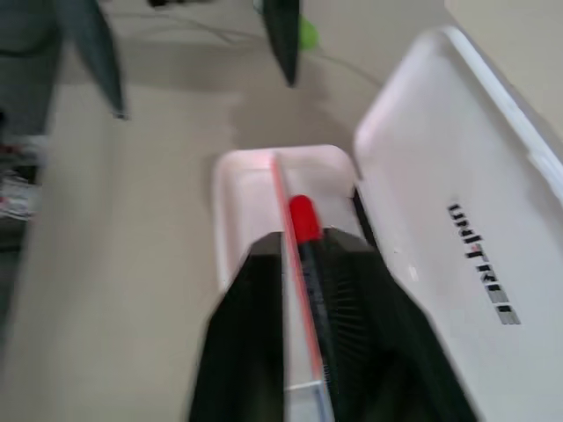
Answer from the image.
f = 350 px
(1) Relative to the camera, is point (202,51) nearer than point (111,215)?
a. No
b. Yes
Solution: a.
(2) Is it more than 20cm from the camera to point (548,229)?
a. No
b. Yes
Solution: a.
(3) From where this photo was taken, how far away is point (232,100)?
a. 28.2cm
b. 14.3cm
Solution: a.
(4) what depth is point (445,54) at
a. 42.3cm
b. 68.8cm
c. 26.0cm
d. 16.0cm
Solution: d.
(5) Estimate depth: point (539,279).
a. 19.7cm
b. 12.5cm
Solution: b.
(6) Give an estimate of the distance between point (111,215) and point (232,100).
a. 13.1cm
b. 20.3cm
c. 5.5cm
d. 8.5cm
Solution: a.
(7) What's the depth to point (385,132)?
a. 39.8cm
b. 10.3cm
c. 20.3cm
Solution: c.
